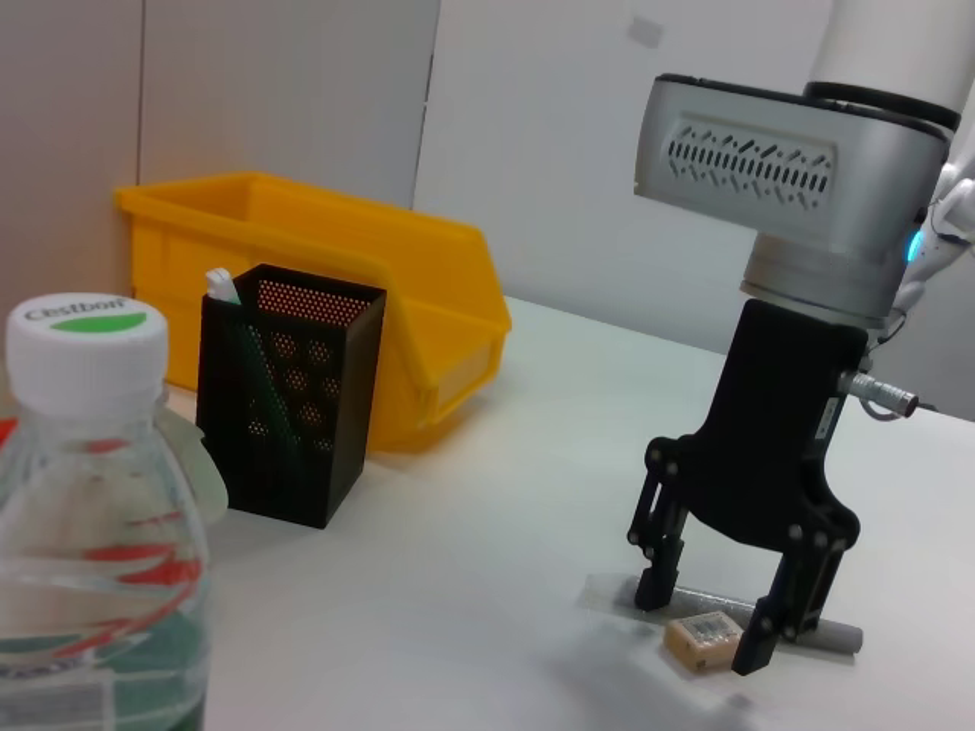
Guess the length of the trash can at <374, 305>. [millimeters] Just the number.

130

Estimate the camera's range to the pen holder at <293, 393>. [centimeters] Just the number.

44.5

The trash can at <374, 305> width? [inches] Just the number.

3.6

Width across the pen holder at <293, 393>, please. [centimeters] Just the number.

9.2

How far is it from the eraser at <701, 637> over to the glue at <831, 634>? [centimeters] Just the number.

7.3

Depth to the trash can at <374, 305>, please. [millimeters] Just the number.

466

